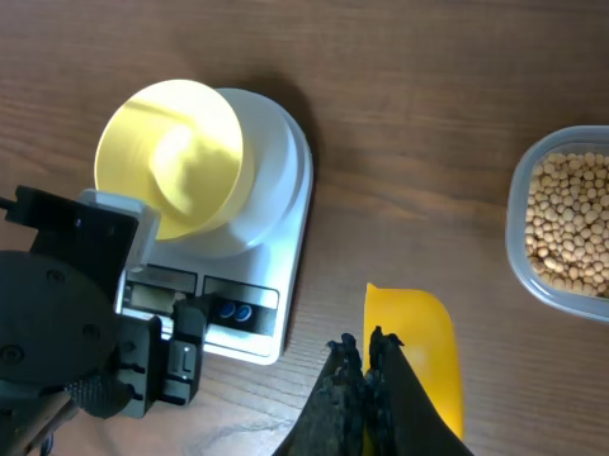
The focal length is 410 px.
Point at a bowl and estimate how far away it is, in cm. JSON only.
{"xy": [173, 160], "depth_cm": 34.0}
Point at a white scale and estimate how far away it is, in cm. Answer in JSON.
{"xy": [235, 261], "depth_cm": 33.6}
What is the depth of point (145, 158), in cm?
33.5
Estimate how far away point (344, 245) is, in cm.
34.6
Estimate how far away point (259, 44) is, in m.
0.389
